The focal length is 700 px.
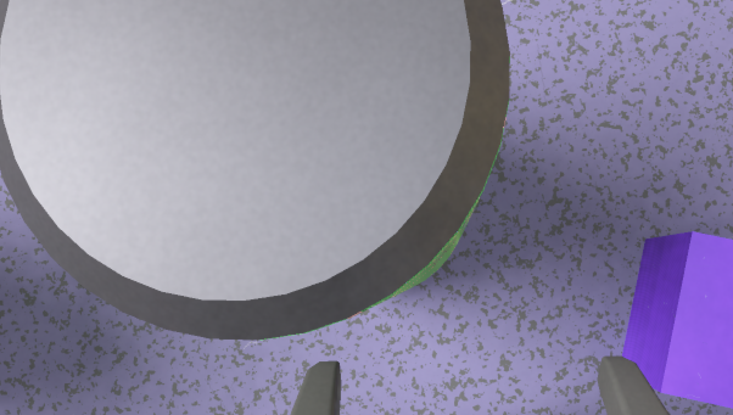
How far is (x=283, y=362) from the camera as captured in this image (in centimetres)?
19.8

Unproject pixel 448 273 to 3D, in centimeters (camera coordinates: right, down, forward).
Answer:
(2.3, 1.9, 19.5)

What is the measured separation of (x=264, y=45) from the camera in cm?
6.7

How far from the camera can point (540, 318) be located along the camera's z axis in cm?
19.1

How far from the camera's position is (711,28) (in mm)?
194

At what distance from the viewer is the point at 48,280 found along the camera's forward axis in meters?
0.208

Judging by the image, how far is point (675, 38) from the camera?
0.194 metres

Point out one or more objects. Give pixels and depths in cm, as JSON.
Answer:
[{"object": "can", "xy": [247, 122], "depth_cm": 6.6}]

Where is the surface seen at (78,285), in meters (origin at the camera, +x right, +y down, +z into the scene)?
(-0.083, 0.023, 0.207)

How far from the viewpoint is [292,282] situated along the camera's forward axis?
64 mm

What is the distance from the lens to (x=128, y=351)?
0.668 ft

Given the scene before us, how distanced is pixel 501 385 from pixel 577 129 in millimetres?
75
